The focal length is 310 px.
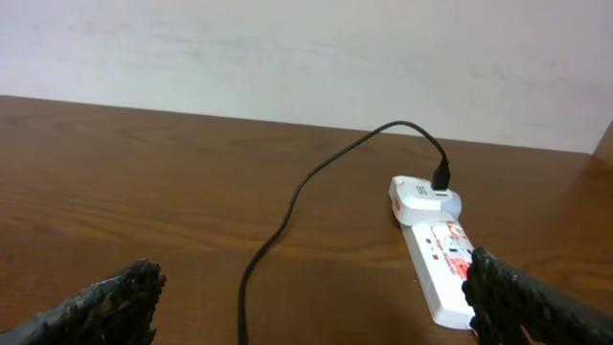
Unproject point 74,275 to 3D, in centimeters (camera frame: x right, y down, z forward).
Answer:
(-20.8, 9.5, 27.9)

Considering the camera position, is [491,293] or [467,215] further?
[467,215]

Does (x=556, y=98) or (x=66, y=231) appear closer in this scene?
(x=66, y=231)

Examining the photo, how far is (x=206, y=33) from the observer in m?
0.54

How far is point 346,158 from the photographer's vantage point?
51.0 centimetres

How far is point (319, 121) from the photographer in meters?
0.62

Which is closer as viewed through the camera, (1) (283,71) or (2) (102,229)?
(2) (102,229)

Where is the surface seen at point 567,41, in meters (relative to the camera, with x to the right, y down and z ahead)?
(0.447, -0.219, 0.522)

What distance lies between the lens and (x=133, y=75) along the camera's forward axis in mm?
579

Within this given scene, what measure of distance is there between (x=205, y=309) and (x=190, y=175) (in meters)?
0.21

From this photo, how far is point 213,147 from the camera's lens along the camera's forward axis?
1.662ft

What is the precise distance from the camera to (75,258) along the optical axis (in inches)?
11.59

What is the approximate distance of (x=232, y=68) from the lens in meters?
0.57

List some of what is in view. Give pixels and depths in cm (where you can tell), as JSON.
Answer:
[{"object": "cable", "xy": [288, 211]}, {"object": "socket", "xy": [441, 259], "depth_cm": 30.0}]

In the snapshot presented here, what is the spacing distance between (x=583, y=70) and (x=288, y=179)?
55.9cm

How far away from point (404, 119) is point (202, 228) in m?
0.44

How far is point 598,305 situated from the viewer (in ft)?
0.98

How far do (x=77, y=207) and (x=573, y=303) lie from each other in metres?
0.43
